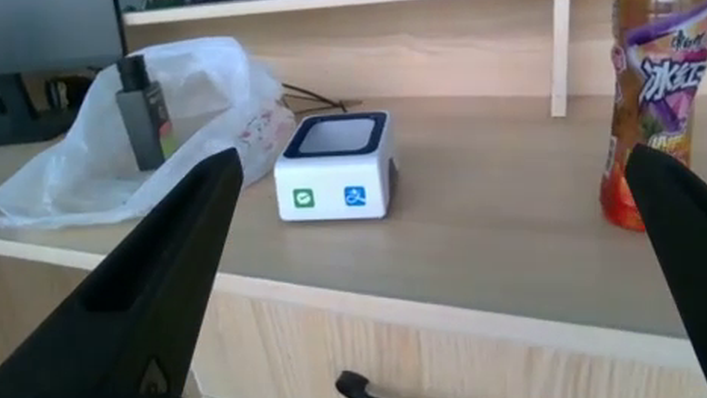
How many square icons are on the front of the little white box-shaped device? There are two square icons on its front.
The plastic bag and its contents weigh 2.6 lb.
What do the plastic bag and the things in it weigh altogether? 2.6 lb
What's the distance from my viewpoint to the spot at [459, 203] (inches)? Looking through the camera, the spot at [459, 203] is about 17.5 in away.
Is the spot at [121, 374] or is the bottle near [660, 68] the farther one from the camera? Given the spot at [121, 374] and the bottle near [660, 68], the farther one from the lens is the bottle near [660, 68].
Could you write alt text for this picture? A robot gripper faces a wooden desk holding a plastic bag, a small white device and a bottled drink.
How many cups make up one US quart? Four cups
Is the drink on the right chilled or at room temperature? I can't tell its temperature from a photo.
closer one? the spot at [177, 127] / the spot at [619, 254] In the comparison between the spot at [177, 127] and the spot at [619, 254], the closer to the camera is the spot at [619, 254].
